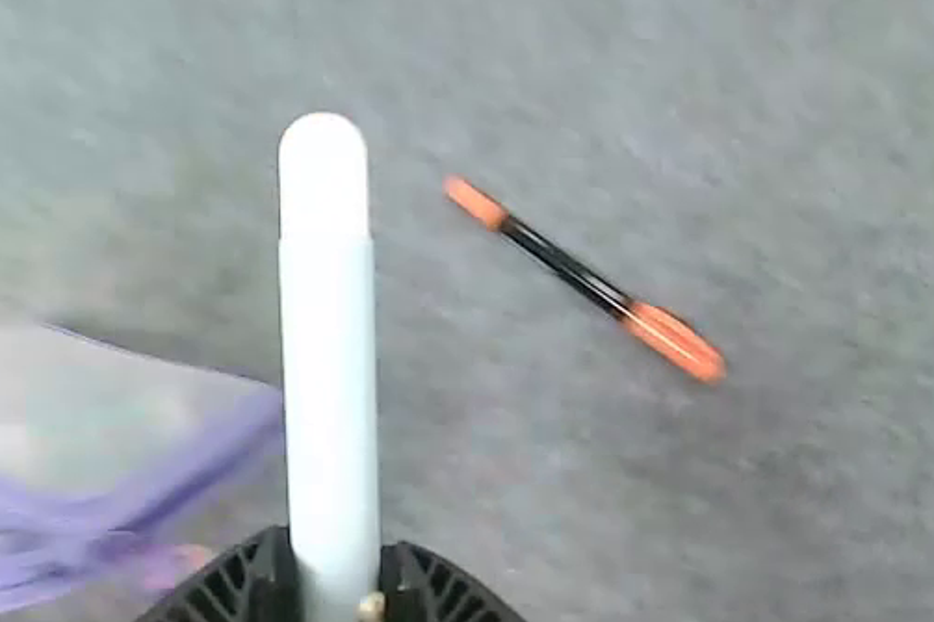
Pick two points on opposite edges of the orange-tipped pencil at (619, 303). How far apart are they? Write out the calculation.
Real span ≈ 14.6 cm
Opposite edges: (445, 187), (724, 373)
Span in the image = sqrt((724 - 445)^2 + (373 - 187)^2) = 335 px
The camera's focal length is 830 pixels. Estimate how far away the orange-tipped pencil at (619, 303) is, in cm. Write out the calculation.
Distance from the camera = focal length * real span / span in the image = 830 * 14.6 / 335 = 36.2 cm
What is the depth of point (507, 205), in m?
0.373
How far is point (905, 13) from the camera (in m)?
0.383
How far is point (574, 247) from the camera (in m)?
0.366
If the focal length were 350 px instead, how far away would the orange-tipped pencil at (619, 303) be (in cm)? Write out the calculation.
Distance from the camera = focal length * real span / span in the image = 350 * 14.6 / 335 = 15.3 cm
